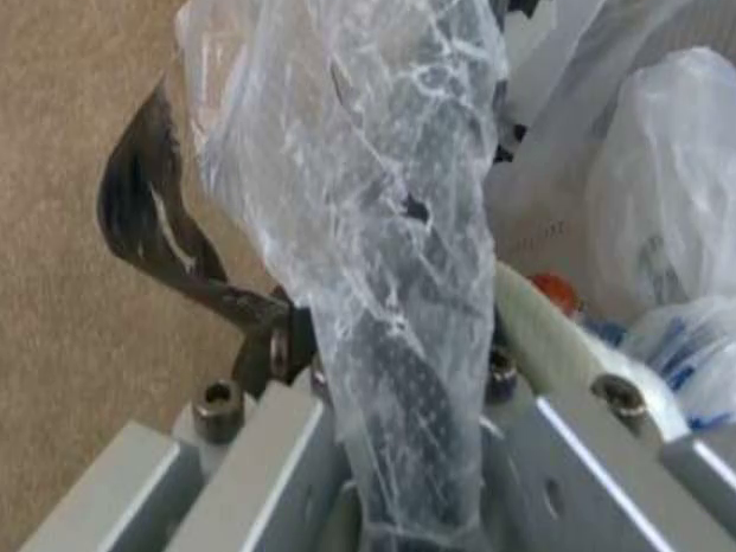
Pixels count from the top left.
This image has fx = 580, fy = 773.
**I need the actual distance from the surface at <56, 89> to the surface at <25, 405>, not the on-screen one.
[a] 18.4 in [b] 40.1 in [c] 8.4 in [d] 3.9 in**
[c] 8.4 in

**depth of the surface at <117, 70>
[a] 63.2 in [b] 35.8 in [c] 111.6 in [d] 20.2 in**
[d] 20.2 in

**camera distance: the surface at <1, 351> less than the surface at <56, 89>?
[a] Yes [b] No**
[a] Yes

**So how far is the surface at <32, 393> from the surface at <48, 134>?
[a] 6.7 in [b] 11.9 in [c] 21.1 in**
[a] 6.7 in

**Tell me: the surface at <103, 5> or the surface at <32, 393>, which is nearer the camera?
[a] the surface at <32, 393> [b] the surface at <103, 5>**
[a] the surface at <32, 393>

**From where this photo was taken, how far away is the surface at <25, 405>?
[a] 32.2 in [b] 16.3 in**
[b] 16.3 in

**The surface at <48, 134> — depth?
[a] 26.4 in [b] 18.8 in [c] 13.4 in**
[b] 18.8 in

**If I drew a straight line from the surface at <103, 5> to the surface at <1, 351>, how long would it be?
[a] 5.7 in [b] 10.4 in [c] 34.7 in [d] 19.0 in**
[b] 10.4 in

